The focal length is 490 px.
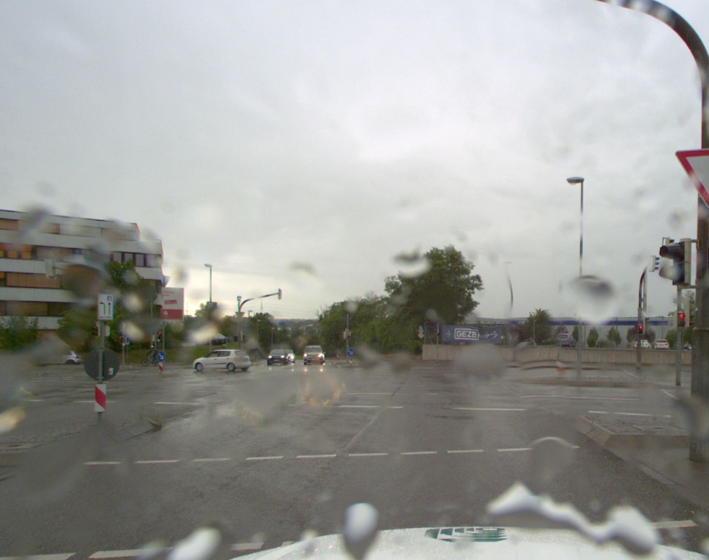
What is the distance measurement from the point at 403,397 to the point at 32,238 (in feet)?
210

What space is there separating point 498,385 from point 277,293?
2962cm

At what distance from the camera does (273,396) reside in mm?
16537

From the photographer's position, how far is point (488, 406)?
1141 cm

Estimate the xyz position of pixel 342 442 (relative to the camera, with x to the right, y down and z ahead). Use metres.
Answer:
(-0.17, 2.54, 7.79)

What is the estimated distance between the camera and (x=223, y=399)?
15.9 meters

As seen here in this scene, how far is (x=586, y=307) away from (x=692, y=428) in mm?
13811

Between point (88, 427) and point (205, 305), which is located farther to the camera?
point (205, 305)

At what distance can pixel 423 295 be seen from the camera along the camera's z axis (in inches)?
2023

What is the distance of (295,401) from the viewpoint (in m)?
14.4

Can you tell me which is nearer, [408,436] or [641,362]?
[408,436]

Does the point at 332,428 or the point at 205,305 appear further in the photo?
the point at 205,305

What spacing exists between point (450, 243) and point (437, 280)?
495cm

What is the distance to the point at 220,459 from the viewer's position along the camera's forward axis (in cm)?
703

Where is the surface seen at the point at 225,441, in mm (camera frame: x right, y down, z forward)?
(-2048, 2633, 8452)

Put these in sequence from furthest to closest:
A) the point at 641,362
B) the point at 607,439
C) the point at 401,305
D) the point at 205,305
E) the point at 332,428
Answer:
the point at 401,305
the point at 205,305
the point at 641,362
the point at 332,428
the point at 607,439

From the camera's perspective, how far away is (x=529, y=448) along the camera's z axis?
21.6ft

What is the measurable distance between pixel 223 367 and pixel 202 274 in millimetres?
9433

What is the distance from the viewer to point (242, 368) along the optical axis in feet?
115

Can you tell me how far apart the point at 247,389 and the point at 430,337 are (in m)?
31.1

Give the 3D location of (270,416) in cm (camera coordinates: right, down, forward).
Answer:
(-180, 304, 1141)

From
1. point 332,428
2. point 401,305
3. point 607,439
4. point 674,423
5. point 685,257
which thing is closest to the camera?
point 685,257

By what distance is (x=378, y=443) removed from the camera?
750cm
